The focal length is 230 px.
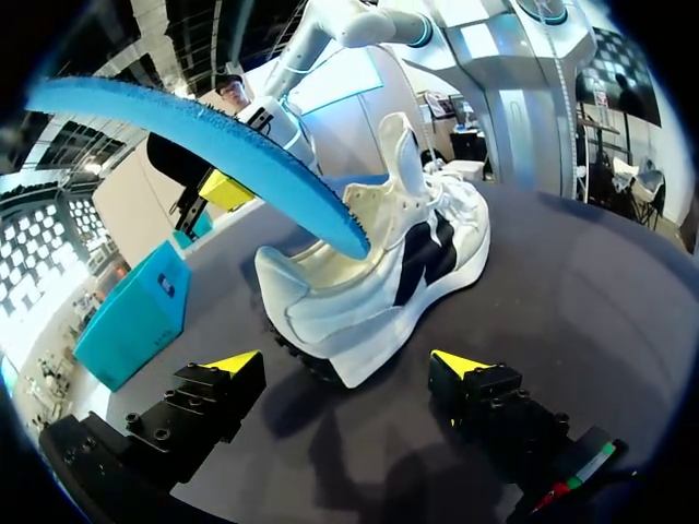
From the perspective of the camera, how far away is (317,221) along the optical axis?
95 millimetres

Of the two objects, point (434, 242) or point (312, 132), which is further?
point (312, 132)

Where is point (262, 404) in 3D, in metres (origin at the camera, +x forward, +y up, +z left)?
(0.185, -0.133, 0.082)

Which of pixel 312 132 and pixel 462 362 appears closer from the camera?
pixel 462 362

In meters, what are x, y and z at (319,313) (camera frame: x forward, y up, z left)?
(0.145, -0.030, 0.018)

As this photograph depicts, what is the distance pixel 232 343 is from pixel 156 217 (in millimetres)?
2413

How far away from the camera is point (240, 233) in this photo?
729 mm

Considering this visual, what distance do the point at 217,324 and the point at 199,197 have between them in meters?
0.232

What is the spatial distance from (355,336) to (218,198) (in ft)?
0.432

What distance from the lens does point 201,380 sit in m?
0.056

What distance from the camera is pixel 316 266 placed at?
191 mm

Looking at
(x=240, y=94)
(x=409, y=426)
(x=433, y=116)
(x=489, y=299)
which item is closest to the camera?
(x=409, y=426)

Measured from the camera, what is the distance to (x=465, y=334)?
0.571ft

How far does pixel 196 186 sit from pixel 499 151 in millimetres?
810

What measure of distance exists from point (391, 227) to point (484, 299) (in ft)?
0.400

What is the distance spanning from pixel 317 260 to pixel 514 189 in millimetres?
383

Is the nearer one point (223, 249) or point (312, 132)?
point (223, 249)

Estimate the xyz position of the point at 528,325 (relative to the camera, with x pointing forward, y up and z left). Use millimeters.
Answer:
(149, -50, -155)

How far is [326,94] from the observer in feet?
4.950

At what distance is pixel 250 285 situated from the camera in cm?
38.8

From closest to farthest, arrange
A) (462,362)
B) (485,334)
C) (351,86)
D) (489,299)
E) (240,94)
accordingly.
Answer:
(462,362), (485,334), (489,299), (240,94), (351,86)

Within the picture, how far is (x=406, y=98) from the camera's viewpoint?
2.212m

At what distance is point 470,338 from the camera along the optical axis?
6.63 inches
